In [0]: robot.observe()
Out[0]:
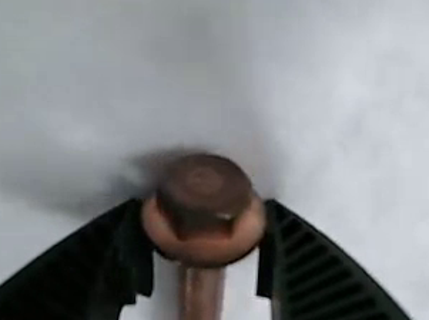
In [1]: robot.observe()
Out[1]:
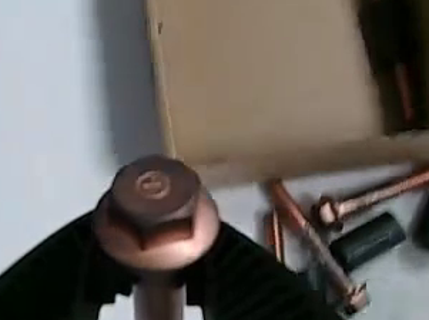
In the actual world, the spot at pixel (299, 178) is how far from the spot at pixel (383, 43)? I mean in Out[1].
0.093 m.

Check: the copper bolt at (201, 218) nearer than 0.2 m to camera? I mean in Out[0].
Yes.

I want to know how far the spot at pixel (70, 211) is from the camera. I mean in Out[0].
0.141 m.

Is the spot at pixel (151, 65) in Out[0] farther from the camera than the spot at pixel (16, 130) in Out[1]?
No.

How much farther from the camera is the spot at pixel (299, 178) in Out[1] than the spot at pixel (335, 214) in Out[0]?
0.209 m.

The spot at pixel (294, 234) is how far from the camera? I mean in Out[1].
0.343 m.

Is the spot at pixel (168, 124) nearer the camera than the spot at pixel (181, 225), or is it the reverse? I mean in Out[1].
The spot at pixel (181, 225).

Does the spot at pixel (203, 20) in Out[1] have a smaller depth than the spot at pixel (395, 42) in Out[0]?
No.

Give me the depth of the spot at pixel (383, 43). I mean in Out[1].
0.370 m.

